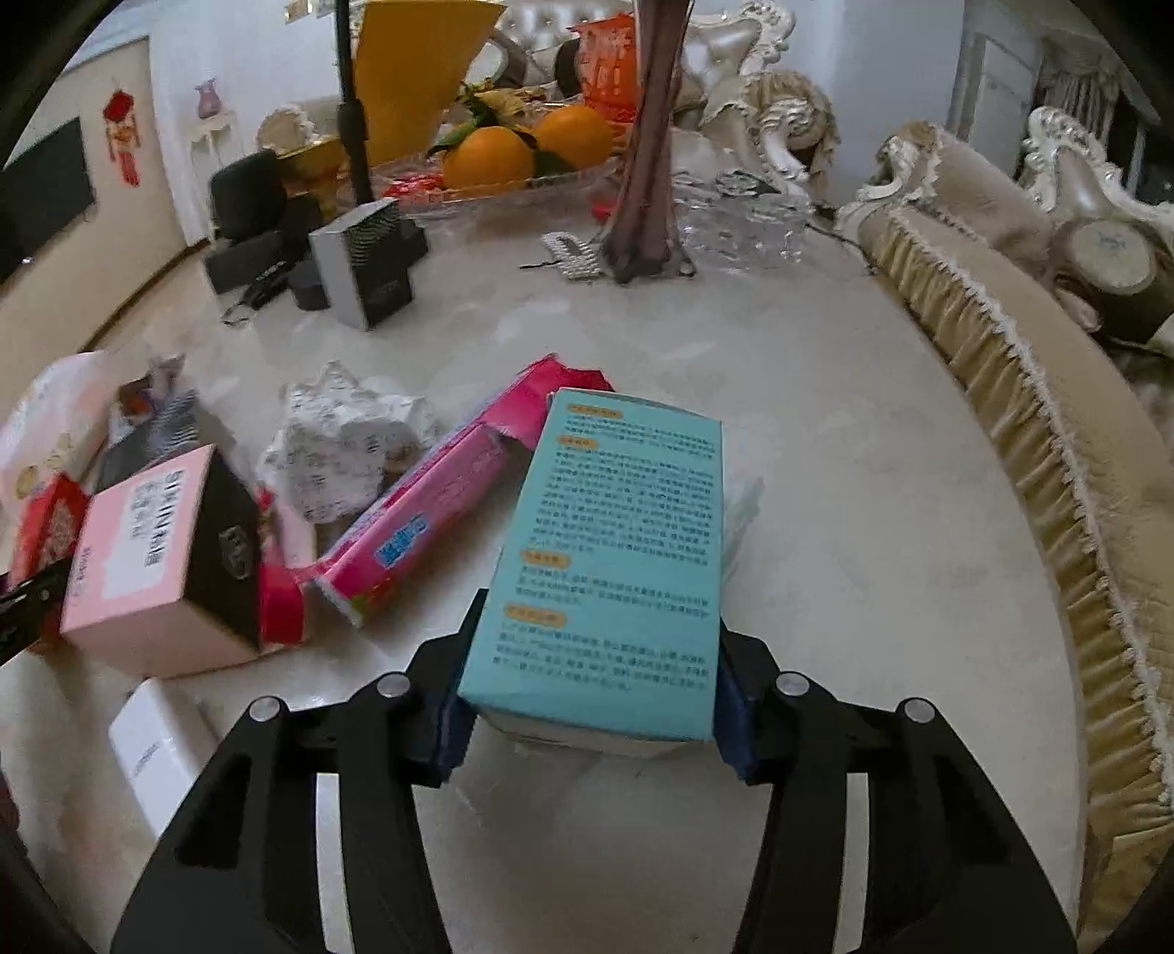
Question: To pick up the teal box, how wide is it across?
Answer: 4.7 centimeters

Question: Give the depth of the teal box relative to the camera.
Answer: 8.5 centimeters

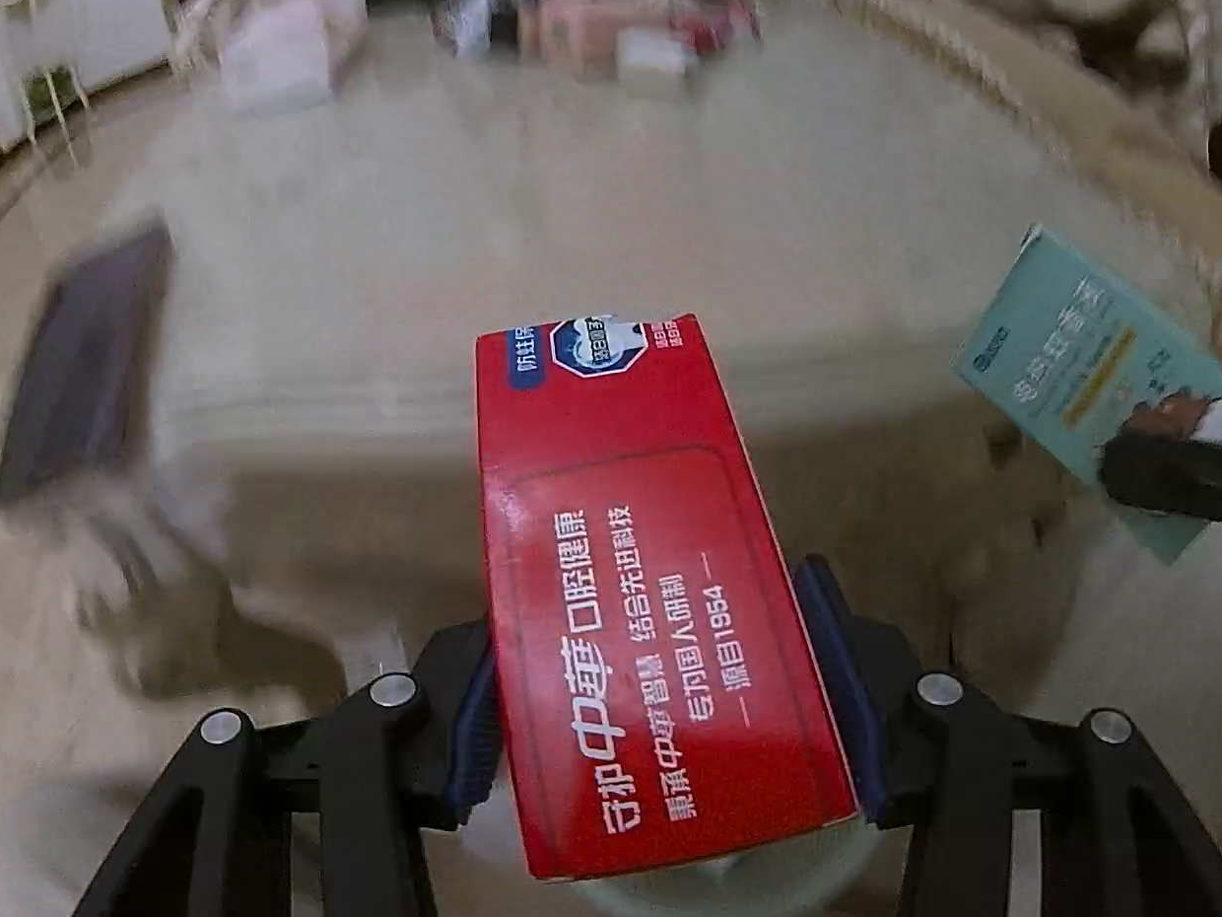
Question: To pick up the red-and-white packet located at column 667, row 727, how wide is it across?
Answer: 4.8 centimeters

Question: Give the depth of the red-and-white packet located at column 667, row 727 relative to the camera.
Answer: 7.9 centimeters

